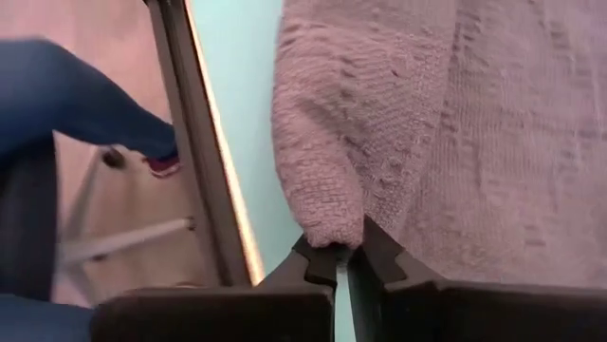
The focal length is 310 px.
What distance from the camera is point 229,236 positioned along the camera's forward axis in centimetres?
15.9

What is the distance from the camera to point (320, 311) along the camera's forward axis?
34 millimetres

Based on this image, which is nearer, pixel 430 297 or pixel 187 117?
pixel 430 297

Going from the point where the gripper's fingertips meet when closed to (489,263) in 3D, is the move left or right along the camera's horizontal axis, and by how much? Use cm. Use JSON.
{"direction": "right", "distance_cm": 7.2}

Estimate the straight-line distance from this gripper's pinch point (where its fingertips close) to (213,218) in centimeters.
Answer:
7.9

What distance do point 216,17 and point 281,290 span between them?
19.8 cm

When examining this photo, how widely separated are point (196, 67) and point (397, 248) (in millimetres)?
158

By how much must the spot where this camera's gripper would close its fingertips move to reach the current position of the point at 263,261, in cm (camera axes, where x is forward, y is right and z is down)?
(4.4, -3.2, 2.6)

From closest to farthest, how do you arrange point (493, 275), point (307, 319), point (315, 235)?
point (307, 319) < point (315, 235) < point (493, 275)

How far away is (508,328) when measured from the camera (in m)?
0.035

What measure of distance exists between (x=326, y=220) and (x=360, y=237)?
0.036 ft

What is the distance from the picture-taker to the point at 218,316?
3.4cm

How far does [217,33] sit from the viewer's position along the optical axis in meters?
0.187

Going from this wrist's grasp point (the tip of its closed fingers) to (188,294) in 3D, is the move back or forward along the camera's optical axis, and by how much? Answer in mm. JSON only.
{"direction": "back", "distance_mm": 75}

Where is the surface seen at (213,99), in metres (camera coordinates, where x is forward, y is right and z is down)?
(0.176, -0.053, -0.042)

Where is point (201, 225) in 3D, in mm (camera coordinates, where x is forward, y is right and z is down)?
(161, -55, 28)

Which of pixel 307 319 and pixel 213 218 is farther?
pixel 213 218

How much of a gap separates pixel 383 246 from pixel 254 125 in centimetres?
11.6

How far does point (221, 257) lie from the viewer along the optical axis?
156 mm

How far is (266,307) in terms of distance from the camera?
3.4cm

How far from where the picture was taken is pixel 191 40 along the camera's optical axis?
185 mm

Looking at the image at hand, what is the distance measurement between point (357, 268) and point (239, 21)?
6.78 inches

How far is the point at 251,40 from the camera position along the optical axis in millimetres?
185

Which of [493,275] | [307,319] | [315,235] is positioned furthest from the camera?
[493,275]

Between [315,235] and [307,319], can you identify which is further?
[315,235]

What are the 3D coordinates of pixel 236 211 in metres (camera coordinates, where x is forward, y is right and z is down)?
(0.161, -0.037, 0.021)
